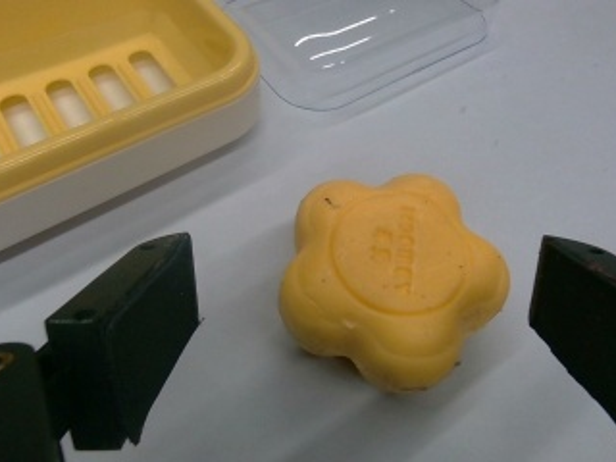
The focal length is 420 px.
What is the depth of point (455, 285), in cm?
10.7
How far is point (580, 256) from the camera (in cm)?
8.1
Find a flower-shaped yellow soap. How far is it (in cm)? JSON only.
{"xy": [395, 283], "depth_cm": 10.6}
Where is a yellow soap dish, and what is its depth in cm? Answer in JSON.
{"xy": [54, 79], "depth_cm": 17.0}
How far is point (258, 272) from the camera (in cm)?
14.3
